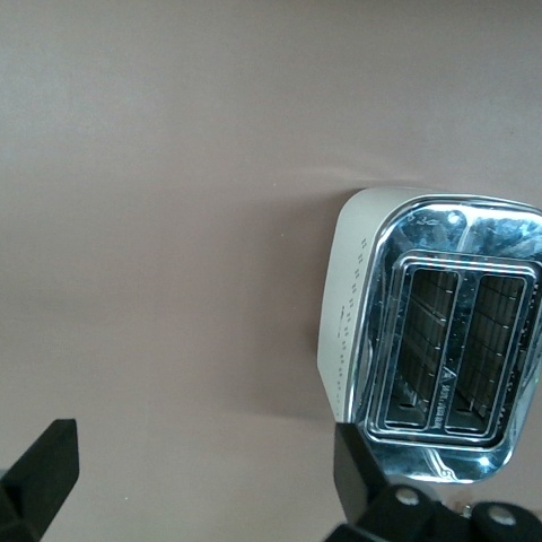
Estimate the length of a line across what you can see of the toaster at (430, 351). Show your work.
Physical span: about 23.7 cm
Opposite edges: (409, 476), (458, 194)
Apparent span = sqrt((458 - 409)^2 + (476 - 194)^2) = 286 px
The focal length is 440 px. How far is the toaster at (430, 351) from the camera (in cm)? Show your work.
Depth = focal length * physical span / apparent span = 440 * 23.7 / 286 = 36.5 cm
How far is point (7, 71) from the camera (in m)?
0.48
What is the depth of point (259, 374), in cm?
55.4
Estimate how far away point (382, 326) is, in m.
0.35
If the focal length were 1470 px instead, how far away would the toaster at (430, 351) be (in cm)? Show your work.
Depth = focal length * physical span / apparent span = 1470 * 23.7 / 286 = 121.8 cm
